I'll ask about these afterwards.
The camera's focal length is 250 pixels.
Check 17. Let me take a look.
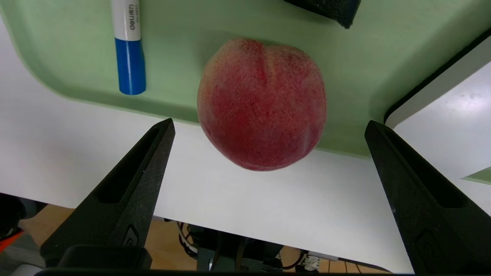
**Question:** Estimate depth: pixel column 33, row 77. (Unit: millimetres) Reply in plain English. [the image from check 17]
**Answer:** Its depth is about 201 millimeters.

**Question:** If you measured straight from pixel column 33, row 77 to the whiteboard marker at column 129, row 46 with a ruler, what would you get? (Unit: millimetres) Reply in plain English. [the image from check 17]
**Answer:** Just about 110 millimeters.

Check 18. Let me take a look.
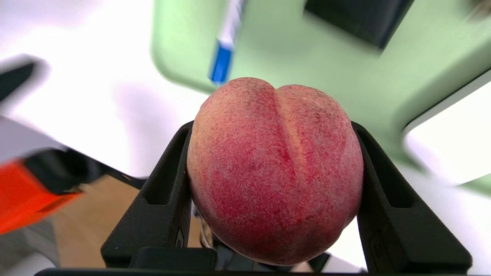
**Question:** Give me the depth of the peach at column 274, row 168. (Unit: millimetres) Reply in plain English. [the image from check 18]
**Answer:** I'd estimate 73 millimeters.

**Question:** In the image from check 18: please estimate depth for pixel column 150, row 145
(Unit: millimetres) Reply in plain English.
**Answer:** It's roughly 338 millimeters from the lens.

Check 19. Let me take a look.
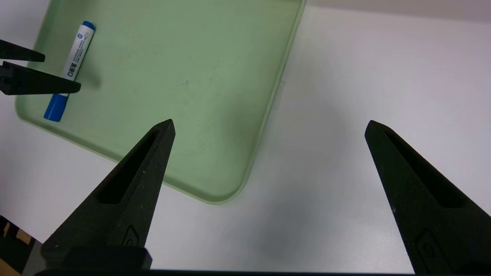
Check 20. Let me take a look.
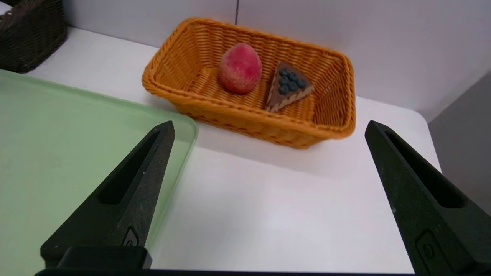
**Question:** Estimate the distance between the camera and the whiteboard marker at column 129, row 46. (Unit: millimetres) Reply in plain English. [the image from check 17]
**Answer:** Roughly 156 millimeters.

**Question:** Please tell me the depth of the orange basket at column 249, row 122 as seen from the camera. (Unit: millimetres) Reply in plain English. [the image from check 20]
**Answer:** Looks like 357 millimeters.

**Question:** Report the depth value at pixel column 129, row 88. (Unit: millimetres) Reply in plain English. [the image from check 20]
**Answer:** About 434 millimeters from the camera.

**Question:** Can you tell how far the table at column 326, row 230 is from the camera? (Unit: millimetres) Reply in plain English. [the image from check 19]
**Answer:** The depth is 224 millimeters.

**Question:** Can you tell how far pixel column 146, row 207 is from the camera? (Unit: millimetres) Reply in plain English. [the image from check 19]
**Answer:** Looks like 87 millimeters.

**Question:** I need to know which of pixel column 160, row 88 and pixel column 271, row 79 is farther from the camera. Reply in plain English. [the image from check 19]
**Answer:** Pixel column 160, row 88 is further away.

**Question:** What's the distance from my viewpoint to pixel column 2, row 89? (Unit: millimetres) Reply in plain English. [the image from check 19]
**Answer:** Pixel column 2, row 89 sits about 232 millimeters away.

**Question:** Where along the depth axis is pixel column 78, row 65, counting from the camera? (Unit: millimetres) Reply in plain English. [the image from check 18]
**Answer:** 329 millimeters.

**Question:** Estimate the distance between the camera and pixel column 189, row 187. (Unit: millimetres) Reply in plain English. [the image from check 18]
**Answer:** It's 89 millimeters away.

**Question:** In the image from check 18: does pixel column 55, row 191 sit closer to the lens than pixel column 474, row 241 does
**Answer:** no

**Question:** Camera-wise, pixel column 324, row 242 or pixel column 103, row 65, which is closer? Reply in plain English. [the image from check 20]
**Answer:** The closer one is pixel column 324, row 242.

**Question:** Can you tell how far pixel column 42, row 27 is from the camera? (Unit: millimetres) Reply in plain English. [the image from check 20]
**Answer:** Depth: 418 millimeters.

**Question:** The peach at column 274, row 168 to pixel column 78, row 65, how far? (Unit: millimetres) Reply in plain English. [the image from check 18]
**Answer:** approx 362 millimeters

